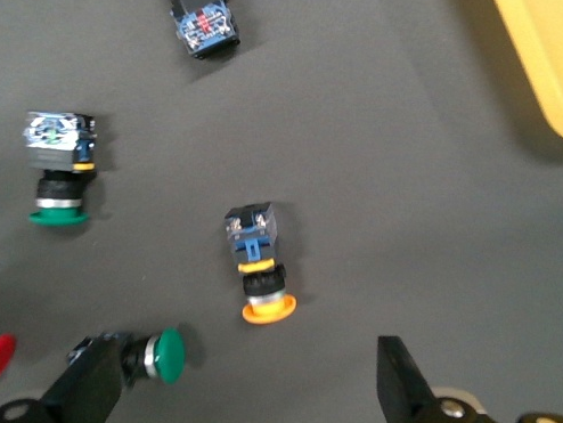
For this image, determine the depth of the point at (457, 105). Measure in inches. 12.2 inches
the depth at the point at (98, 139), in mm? 319 millimeters
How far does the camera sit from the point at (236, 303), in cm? 34.3 centimeters
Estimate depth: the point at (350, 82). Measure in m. 0.309 meters
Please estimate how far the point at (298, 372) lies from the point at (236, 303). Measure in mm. 74 millimeters
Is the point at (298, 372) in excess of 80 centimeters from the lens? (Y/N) N
